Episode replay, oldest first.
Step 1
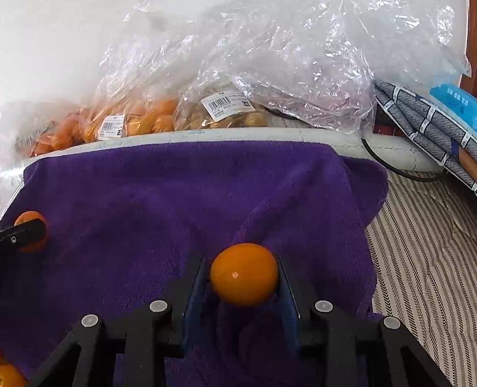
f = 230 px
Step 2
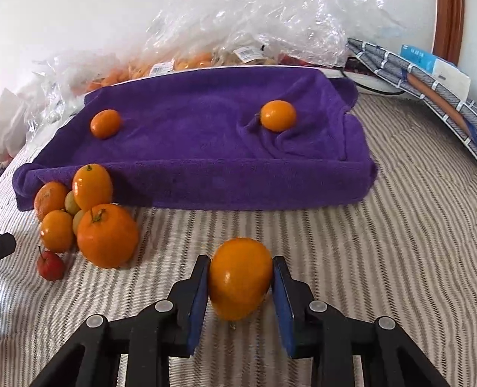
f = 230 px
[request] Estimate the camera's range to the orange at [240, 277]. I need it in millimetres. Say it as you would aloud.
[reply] Ninety-four millimetres.
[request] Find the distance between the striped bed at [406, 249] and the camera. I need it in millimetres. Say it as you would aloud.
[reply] One hundred twenty-five millimetres.
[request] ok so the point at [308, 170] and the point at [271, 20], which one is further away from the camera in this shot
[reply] The point at [271, 20].
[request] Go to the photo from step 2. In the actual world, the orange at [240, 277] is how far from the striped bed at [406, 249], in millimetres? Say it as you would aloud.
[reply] One hundred eighteen millimetres.
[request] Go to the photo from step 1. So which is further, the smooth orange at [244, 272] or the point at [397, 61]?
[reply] The point at [397, 61].
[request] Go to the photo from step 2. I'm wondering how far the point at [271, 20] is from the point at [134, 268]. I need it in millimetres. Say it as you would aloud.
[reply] Four hundred twelve millimetres.
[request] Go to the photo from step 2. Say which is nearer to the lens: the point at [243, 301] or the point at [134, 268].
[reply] The point at [243, 301].
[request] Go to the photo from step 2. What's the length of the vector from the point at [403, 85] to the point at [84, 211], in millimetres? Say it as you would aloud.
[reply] Three hundred ninety-one millimetres.
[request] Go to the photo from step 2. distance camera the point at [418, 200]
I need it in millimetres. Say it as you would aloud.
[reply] One hundred fifty-three millimetres.
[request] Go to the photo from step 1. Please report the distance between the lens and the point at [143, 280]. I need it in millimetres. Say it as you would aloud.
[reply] One hundred thirty-six millimetres.
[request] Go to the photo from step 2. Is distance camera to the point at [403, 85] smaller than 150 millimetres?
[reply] No.
